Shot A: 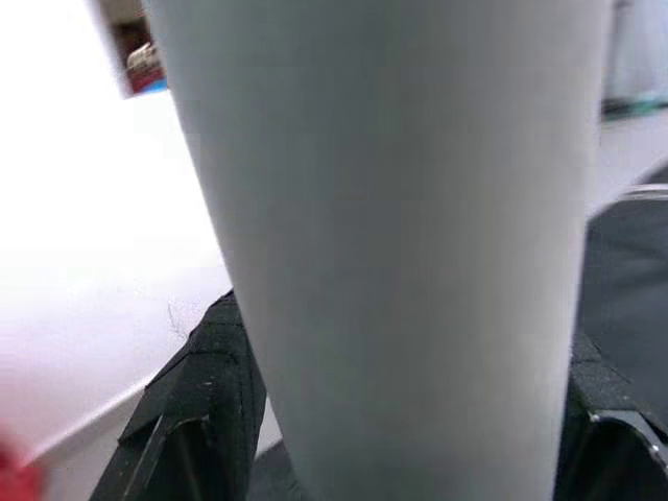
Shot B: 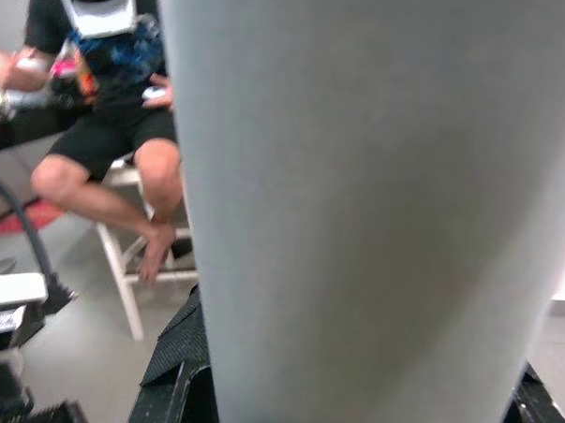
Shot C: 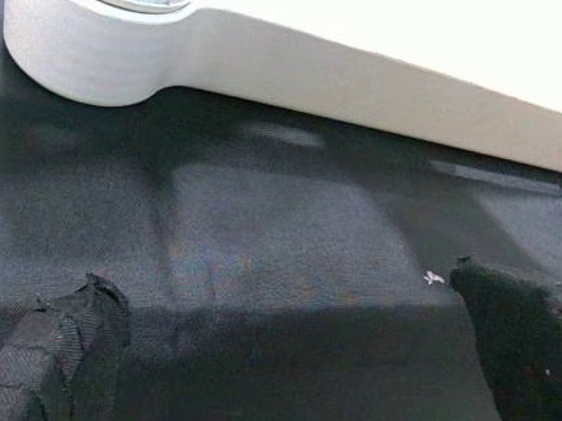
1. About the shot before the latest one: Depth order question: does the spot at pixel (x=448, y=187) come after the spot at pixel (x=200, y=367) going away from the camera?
nope
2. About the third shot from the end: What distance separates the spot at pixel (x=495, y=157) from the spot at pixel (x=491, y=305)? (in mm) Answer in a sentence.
Between the spot at pixel (x=495, y=157) and the spot at pixel (x=491, y=305), the distance is 16 millimetres.
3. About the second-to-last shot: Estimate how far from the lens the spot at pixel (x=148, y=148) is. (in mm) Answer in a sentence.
Measured from the camera, the spot at pixel (x=148, y=148) is 1075 millimetres away.
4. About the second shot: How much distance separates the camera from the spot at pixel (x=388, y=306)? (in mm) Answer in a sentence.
Measured from the camera, the spot at pixel (x=388, y=306) is 49 millimetres away.
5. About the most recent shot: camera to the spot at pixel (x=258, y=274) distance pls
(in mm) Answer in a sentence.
Along the camera's viewing axis, the spot at pixel (x=258, y=274) is 167 millimetres out.
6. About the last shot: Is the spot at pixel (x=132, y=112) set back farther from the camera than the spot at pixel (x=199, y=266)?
yep
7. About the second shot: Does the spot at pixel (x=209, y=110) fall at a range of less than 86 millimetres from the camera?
yep
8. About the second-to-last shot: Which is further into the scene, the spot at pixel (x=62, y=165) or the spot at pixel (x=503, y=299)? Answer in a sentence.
In terms of distance to the camera, between the spot at pixel (x=62, y=165) and the spot at pixel (x=503, y=299) the larger belongs to the spot at pixel (x=62, y=165).
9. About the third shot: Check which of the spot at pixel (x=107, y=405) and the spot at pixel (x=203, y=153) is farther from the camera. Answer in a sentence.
Checking the spot at pixel (x=107, y=405) against the spot at pixel (x=203, y=153), the farther from the camera turns out to be the spot at pixel (x=203, y=153).
